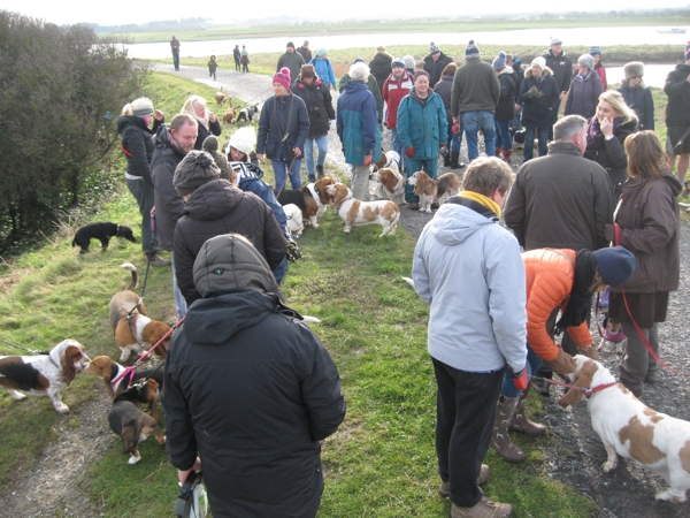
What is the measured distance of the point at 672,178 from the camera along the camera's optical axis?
359 centimetres

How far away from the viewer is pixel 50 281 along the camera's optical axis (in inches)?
300

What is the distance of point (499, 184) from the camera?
2621 millimetres

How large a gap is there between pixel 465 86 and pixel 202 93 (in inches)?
656

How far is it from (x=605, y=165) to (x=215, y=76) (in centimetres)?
2652

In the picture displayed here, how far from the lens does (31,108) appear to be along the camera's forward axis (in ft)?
44.8

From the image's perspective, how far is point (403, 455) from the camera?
3699mm

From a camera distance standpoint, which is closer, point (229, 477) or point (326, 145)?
point (229, 477)

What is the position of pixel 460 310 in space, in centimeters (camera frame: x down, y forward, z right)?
(26, 258, 59)

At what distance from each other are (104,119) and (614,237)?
16077mm

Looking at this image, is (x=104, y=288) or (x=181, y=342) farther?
(x=104, y=288)

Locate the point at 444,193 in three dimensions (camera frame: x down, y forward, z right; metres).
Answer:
(-1.09, 8.56, 1.67)

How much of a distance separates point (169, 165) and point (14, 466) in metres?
2.69

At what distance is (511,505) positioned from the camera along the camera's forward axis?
10.3 feet

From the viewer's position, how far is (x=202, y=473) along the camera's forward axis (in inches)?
86.1

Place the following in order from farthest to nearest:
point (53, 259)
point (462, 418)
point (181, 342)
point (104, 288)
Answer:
point (53, 259)
point (104, 288)
point (462, 418)
point (181, 342)

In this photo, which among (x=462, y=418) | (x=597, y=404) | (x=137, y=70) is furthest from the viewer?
(x=137, y=70)

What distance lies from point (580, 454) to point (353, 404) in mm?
1719

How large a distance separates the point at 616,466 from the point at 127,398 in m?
3.64

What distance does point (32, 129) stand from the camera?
44.4 ft

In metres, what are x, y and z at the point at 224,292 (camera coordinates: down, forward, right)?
(0.13, 1.93, -0.46)

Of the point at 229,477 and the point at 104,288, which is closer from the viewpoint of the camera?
the point at 229,477

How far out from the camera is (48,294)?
7.02m
